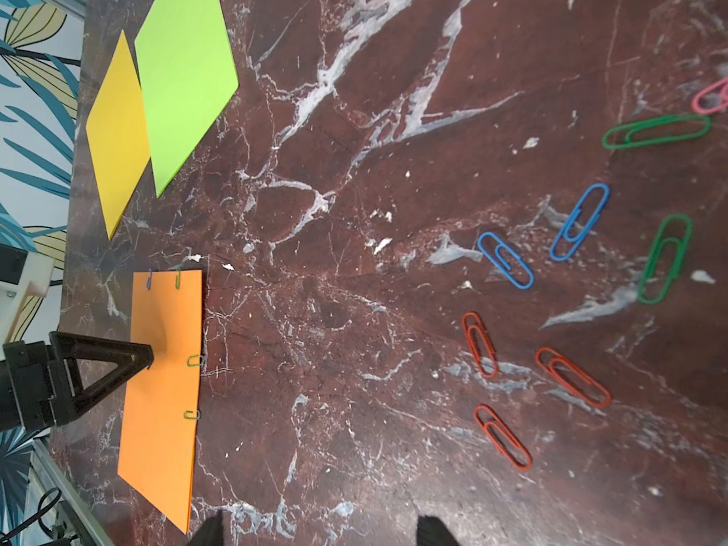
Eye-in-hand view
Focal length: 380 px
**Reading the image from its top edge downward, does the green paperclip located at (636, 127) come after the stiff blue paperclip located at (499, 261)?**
no

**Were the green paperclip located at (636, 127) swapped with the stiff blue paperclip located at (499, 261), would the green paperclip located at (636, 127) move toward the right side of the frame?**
no

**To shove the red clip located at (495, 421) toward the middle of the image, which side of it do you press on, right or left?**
right

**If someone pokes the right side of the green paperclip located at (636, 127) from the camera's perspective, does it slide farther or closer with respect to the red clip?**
closer

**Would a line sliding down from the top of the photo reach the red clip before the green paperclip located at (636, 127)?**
no

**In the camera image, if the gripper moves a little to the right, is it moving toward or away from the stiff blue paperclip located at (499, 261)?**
toward

